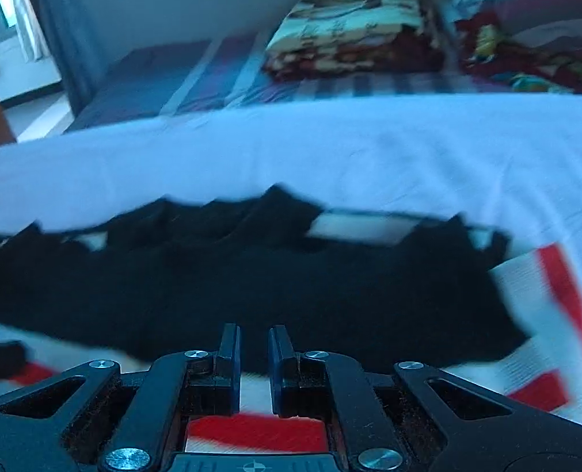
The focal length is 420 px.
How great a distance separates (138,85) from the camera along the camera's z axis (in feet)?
4.644

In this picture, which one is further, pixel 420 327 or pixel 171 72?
pixel 171 72

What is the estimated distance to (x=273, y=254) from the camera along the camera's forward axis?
0.263 meters

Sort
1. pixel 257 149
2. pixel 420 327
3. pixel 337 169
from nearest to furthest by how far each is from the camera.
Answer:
pixel 420 327
pixel 337 169
pixel 257 149

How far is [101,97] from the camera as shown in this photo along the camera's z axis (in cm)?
140.9

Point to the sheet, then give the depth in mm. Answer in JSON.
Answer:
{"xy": [370, 145], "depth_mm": 351}

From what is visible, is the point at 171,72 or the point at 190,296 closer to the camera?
the point at 190,296

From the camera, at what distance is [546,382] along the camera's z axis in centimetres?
16.3

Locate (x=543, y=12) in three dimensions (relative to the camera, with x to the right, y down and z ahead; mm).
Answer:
(714, -607, 922)

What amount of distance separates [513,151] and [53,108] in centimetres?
367.4

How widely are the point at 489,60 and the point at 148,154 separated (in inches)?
39.16

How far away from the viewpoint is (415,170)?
0.318 meters

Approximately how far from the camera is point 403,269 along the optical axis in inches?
9.12

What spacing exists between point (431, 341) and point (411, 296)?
29 mm

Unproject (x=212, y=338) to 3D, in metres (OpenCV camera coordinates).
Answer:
(-0.040, 0.052, 0.213)

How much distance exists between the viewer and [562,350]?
172 millimetres

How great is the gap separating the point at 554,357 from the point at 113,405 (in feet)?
0.617

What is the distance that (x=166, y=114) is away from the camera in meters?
1.161
